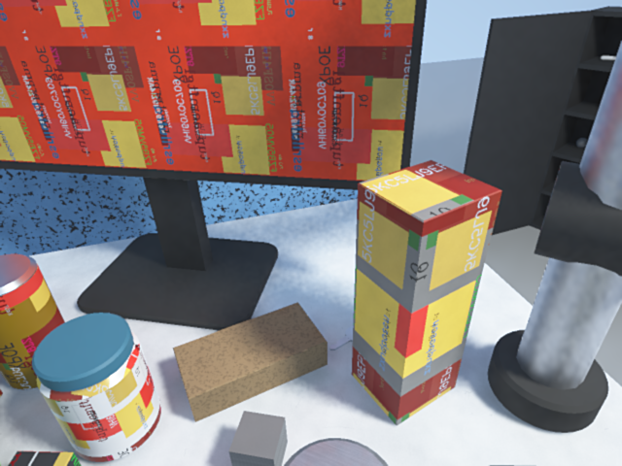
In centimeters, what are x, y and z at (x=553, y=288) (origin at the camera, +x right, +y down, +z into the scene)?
(18.5, 4.3, 32.2)

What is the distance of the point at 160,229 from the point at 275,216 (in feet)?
0.670

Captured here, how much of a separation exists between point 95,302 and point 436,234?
420mm

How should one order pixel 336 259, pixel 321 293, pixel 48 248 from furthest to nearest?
pixel 48 248
pixel 336 259
pixel 321 293

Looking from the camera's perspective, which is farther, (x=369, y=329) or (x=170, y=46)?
(x=170, y=46)

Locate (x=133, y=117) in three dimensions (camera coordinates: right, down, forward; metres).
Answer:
(-0.185, -0.120, 0.439)

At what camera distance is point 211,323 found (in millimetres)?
469

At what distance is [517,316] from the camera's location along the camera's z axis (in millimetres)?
479

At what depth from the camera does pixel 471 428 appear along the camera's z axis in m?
0.366

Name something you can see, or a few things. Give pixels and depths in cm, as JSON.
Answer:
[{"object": "monitor", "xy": [206, 122], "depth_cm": 42.6}, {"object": "block", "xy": [259, 440], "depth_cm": 32.6}, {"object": "box", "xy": [249, 359], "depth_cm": 39.3}]

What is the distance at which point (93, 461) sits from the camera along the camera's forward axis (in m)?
0.345

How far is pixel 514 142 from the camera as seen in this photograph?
162.2cm

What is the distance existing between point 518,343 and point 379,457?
23.7 centimetres

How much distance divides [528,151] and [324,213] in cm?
132.7

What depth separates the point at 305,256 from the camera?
0.588 m

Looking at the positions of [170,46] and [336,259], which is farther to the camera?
[336,259]

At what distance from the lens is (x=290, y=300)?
51.2 centimetres

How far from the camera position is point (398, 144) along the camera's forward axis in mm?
400
